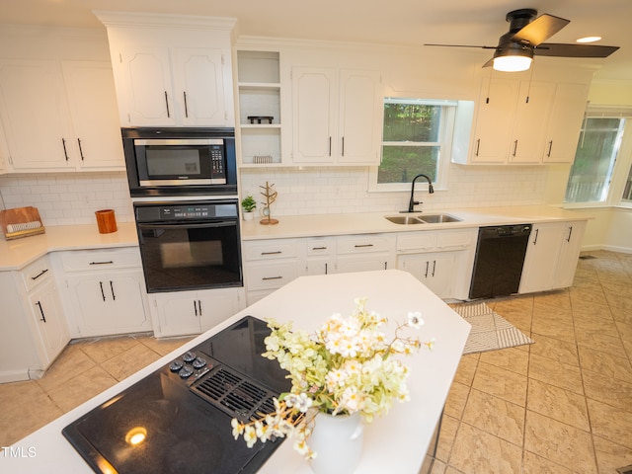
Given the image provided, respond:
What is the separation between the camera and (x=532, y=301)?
11.5ft

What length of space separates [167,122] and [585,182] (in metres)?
5.52

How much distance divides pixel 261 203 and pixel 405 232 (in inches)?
56.6

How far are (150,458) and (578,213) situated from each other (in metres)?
4.32

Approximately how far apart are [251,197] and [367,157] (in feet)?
3.90

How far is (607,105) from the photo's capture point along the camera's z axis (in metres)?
4.26

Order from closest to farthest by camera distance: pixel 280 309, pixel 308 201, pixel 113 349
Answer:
pixel 280 309
pixel 113 349
pixel 308 201

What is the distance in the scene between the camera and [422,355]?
4.06 ft

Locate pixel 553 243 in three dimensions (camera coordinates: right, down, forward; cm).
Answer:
(253, 7, 343)

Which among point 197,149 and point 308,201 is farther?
point 308,201

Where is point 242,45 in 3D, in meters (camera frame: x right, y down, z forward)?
(-0.60, -1.56, 2.63)

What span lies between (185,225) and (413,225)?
1.98 m

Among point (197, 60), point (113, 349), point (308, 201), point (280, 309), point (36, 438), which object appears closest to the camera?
point (36, 438)

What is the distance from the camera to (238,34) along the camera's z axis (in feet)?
8.22

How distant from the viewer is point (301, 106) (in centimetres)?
280

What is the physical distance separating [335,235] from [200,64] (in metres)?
1.65

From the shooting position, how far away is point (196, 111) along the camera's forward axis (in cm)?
232

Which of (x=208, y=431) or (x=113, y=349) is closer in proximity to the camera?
(x=208, y=431)

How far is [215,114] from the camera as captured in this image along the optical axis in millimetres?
2350

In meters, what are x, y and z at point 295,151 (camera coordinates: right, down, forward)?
(-0.18, -0.76, 2.89)

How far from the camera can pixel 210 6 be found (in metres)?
2.00

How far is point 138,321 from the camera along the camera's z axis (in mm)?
2744

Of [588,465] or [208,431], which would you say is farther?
[588,465]
